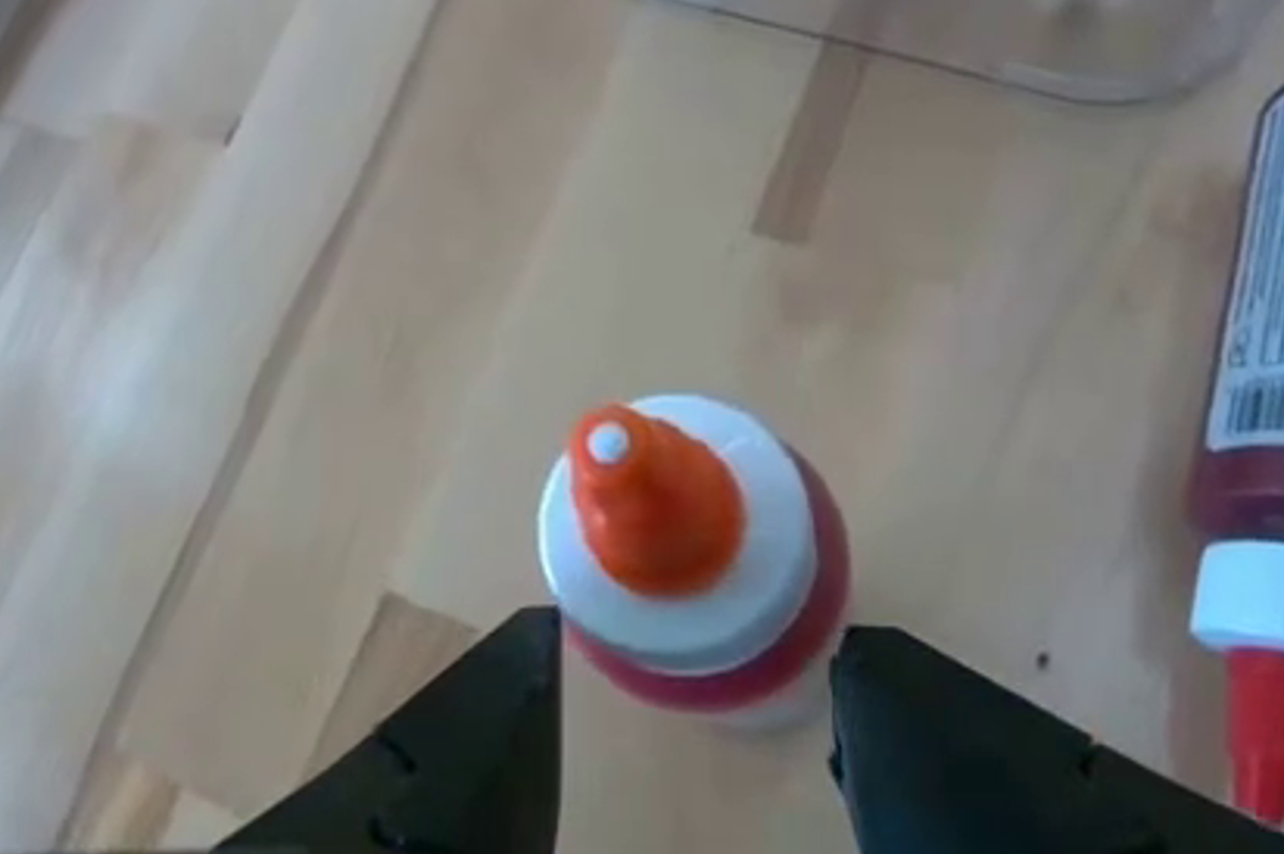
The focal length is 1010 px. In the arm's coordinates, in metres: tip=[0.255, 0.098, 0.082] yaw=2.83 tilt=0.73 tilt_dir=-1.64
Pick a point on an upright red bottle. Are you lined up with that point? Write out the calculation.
Upright red bottle: pixel (684, 559)
Spot straight below the gripper: (710, 656)
Gap right in the image ≈ 0.000 m
Gap up in the image ≈ 0.005 m
Image right, in the arm's axes = (cos(yaw), sin(yaw)) = (cos(2.83), sin(2.83)) = (-0.952, 0.307)
Image up, in the arm's axes = (-sin(yaw), cos(yaw)) = (-0.307, -0.952)
Move = gap right × image right + gap up × image up = 0.000 × (-0.952, 0.307) + 0.005 × (-0.307, -0.952) = (-0.002, -0.005) m
New position = tip + move = (0.255, 0.098) + (-0.002, -0.005) = (0.253, 0.093) m
Distance to move = √((-0.002)² + (-0.005)²) = 0.005 m
Lined up (within 0.02 m)? 0.005 < 0.02, so yes
